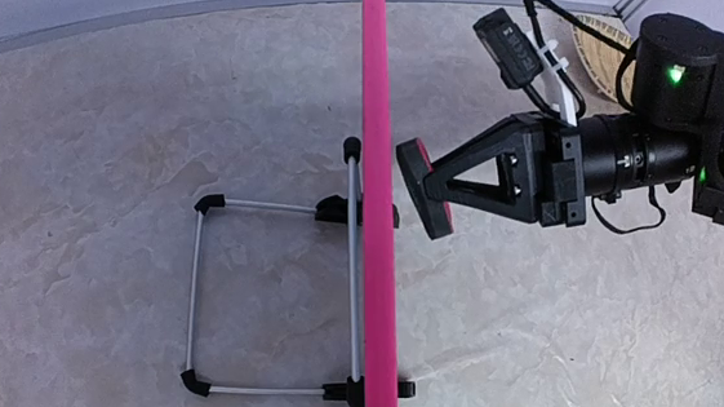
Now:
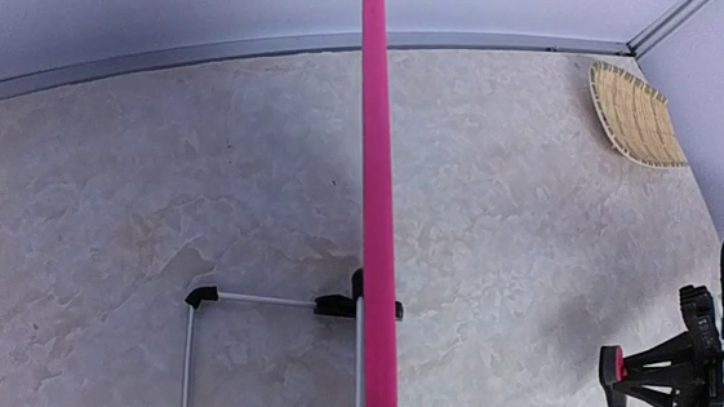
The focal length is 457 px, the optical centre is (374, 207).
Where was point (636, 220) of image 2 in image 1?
hidden
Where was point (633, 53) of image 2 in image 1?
[619, 15]
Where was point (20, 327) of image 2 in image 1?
[34, 235]
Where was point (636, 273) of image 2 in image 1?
[628, 206]
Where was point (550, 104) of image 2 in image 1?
hidden
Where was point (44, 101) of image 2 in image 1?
[66, 46]
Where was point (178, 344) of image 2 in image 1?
[182, 246]
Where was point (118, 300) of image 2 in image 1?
[128, 207]
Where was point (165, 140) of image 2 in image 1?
[176, 73]
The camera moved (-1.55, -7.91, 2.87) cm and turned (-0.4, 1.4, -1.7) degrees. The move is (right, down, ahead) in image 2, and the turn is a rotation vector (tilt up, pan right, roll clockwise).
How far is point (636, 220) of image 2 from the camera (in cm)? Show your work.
Match in image 1: hidden, so can't triangulate
Depth ≈ 54.5 cm
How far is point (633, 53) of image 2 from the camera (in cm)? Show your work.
Match in image 1: (619, 15)
Lens distortion: too large to triangulate
Depth ≈ 75.7 cm
